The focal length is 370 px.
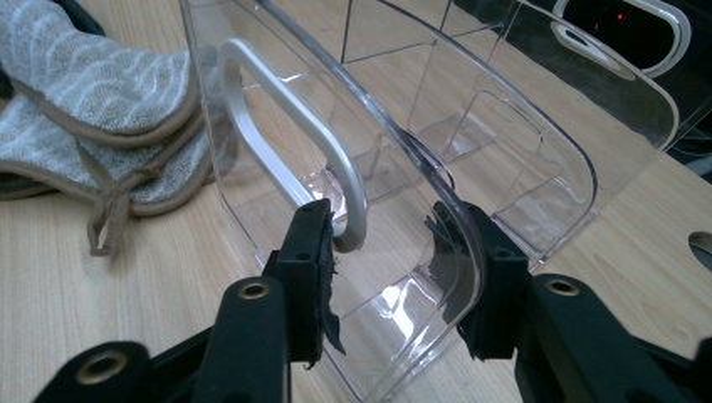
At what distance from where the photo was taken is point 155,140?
0.683 ft

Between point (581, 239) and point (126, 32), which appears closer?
point (581, 239)

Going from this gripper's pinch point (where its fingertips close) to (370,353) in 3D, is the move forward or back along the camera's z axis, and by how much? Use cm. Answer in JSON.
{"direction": "forward", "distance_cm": 7.4}

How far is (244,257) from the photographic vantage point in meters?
0.210

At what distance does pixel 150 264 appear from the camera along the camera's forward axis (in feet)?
0.653

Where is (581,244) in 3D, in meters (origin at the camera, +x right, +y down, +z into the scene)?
(0.163, 0.030, 0.259)

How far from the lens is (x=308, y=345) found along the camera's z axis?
0.076m

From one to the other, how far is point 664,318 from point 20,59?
44.4cm

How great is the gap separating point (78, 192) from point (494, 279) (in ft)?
0.752

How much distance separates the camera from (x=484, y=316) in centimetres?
7.7

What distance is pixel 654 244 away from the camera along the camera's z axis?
270 mm

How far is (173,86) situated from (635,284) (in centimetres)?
34.0

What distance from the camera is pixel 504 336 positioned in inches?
3.09

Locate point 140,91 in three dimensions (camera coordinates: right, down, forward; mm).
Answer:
(-138, -72, 233)

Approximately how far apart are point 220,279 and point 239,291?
0.475 ft

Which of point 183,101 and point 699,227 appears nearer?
point 183,101

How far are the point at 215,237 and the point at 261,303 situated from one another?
0.544 feet

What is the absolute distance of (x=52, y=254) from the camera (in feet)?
0.637

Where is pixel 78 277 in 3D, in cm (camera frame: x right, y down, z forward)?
(-14.4, 3.9, 18.8)

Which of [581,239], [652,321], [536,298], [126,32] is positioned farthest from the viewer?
[126,32]

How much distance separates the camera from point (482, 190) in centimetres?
27.9

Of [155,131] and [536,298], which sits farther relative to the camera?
[155,131]

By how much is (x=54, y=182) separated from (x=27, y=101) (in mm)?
81

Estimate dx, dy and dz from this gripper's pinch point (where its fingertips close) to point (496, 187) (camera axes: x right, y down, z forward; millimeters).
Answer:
(100, -20, 169)

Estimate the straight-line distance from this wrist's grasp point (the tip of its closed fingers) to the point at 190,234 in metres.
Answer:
0.148

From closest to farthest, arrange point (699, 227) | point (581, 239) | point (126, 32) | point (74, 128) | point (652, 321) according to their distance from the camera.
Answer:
point (74, 128), point (652, 321), point (581, 239), point (699, 227), point (126, 32)

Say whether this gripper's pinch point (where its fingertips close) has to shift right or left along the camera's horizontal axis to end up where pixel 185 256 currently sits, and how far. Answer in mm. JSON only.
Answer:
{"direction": "left", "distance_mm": 105}
